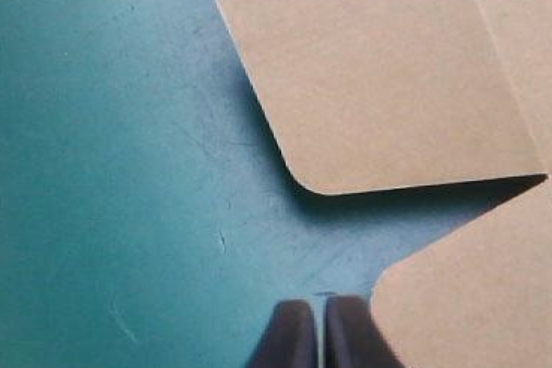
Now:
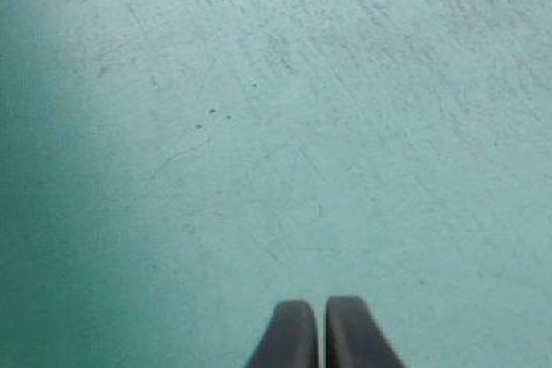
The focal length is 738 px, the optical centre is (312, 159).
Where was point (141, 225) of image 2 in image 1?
[68, 114]
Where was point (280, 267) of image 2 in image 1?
[213, 165]
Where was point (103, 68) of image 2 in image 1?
out of view
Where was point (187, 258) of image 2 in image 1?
[119, 153]
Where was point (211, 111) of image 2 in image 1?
out of view
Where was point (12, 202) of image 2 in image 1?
out of view
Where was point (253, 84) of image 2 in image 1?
out of view
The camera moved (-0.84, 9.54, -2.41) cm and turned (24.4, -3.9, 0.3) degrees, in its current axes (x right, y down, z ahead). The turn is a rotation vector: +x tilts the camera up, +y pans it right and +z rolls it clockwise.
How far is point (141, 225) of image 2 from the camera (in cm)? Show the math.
In image 1: (68, 114)
Lens distortion: small
Corrected for the turn = (68, 114) rotated by (-24.4, 3.9, -0.3) degrees = (109, 440)
Shift in y = 440 - 225 = 215 px
Pixels from centre = 440 - 159 = 281 px
Depth = (focal length * move down - pixels from centre * move ahead) / shift = (738 * 9.54 - 281 * (-2.41)) / 215 = (7040.52 - (-677.21)) / 215 = 7717.73 / 215 = 35.9 cm
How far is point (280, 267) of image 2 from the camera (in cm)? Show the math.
In image 1: (213, 165)
Lens distortion: small
Corrected for the turn = (213, 165) rotated by (-24.4, 3.9, -0.3) degrees = (258, 500)
Shift in y = 500 - 267 = 233 px
Pixels from centre = 500 - 159 = 341 px
Depth = (focal length * move down - pixels from centre * move ahead) / shift = (738 * 9.54 - 341 * (-2.41)) / 233 = (7040.52 - (-821.81)) / 233 = 7862.33 / 233 = 33.7 cm
